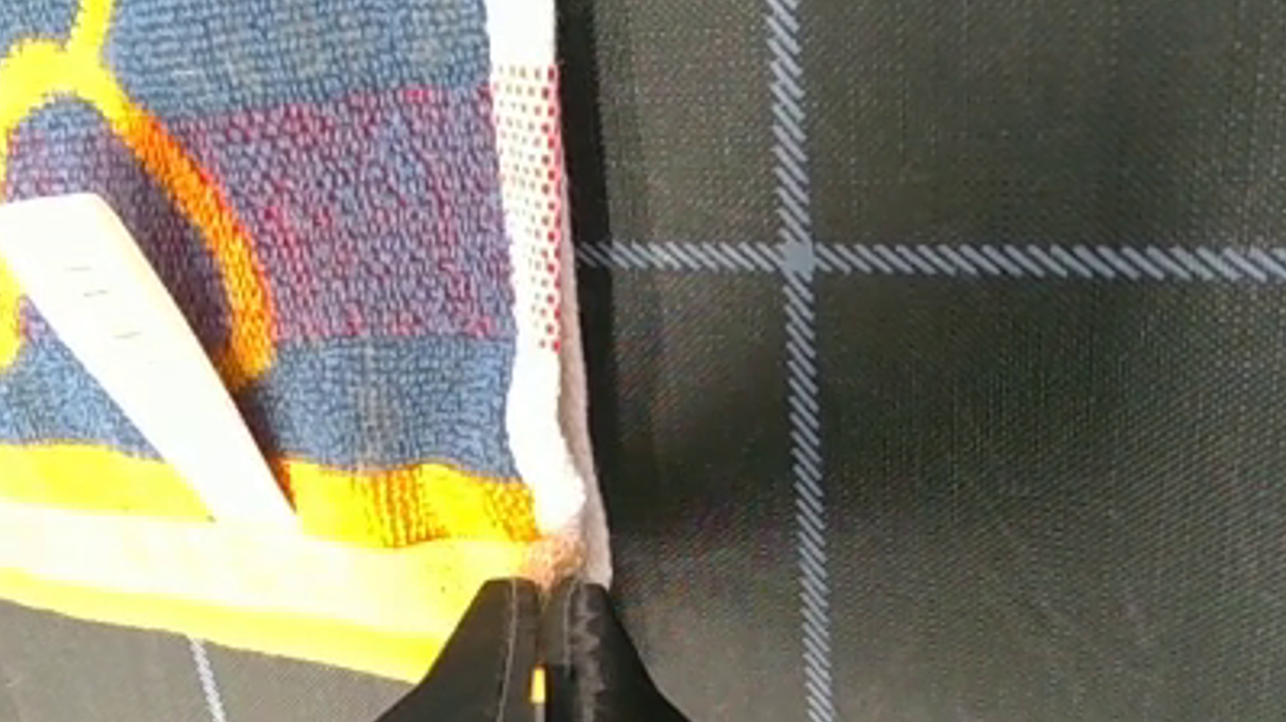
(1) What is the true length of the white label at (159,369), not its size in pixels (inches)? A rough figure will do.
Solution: 2 in
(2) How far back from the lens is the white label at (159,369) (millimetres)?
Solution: 155 mm
